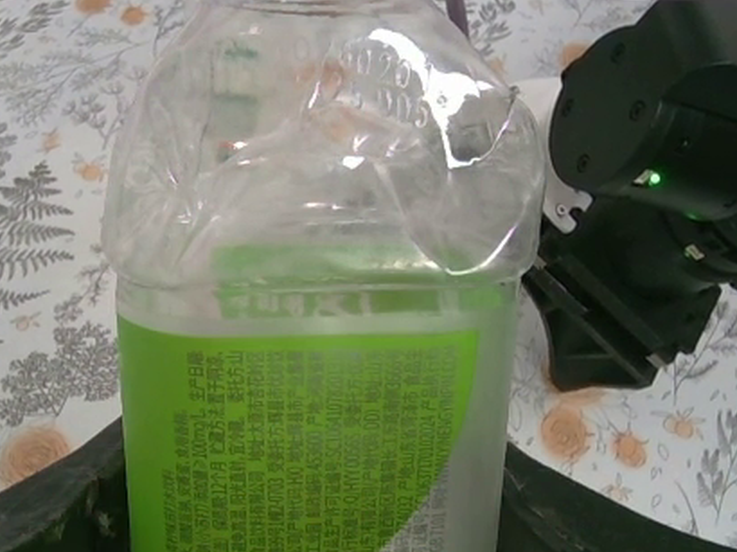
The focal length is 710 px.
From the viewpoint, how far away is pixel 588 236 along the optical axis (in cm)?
34.7

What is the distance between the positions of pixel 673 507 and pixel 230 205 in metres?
0.406

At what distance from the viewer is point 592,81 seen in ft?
0.882

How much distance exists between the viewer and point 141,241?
8.0 cm

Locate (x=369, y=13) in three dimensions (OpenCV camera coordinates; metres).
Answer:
(0.000, -0.032, 0.088)

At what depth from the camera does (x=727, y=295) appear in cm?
49.3

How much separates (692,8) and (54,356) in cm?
36.9

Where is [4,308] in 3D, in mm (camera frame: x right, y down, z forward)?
(-232, 20, 429)

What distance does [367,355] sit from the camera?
0.256 ft

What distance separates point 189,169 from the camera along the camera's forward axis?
0.262 ft

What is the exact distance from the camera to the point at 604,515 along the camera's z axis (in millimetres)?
86

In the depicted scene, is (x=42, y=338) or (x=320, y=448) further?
(x=42, y=338)

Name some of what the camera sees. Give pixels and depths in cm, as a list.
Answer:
- green-labelled bottle (308, 432): 7.8 cm

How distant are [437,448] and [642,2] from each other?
0.664 meters

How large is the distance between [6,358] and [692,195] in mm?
376

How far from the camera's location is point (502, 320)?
3.42 inches

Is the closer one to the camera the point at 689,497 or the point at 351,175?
the point at 351,175
